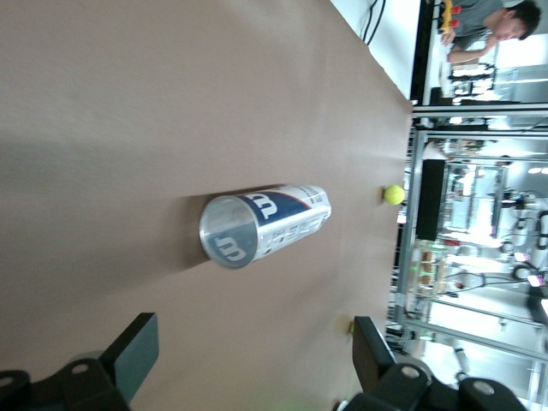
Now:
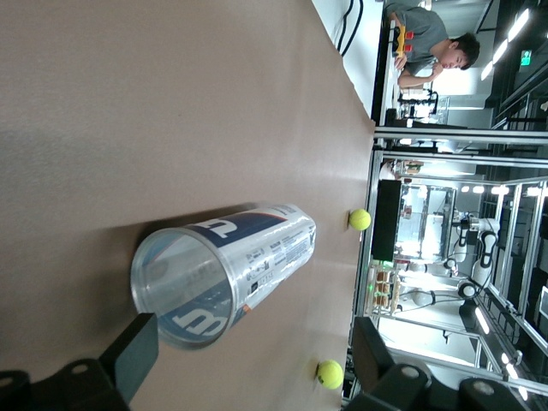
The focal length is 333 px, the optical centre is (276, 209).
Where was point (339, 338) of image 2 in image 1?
[375, 304]
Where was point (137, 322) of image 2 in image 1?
on the gripper
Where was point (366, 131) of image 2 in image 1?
[401, 111]
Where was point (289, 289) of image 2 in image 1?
[318, 246]
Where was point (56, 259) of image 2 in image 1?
[160, 190]
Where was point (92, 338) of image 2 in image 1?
[178, 241]
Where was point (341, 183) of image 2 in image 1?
[372, 160]
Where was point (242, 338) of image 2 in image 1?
[276, 274]
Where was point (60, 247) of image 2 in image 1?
[162, 184]
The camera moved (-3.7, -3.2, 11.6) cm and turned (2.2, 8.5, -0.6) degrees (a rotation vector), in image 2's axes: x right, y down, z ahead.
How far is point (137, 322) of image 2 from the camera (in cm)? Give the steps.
Same point in image 1: it moves with the camera, so can't triangulate
Depth by eye ~ 14.1 cm
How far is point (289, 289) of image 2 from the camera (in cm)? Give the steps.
Same point in image 1: (318, 246)
Lens distortion: small
With the camera's turn undone = (318, 246) rotated by (-2.2, -8.5, 0.6) degrees = (268, 259)
Shift in y = 259 - 289 = -30 px
Pixels from centre = 259 - 209 = 50 px
Depth = (focal length * move down - pixels from centre * move ahead) / shift = (333 * (-3.2) - 50 * 11.6) / (-30) = (-1065.6 - 580) / (-30) = -1645.6 / (-30) = 54.9 cm
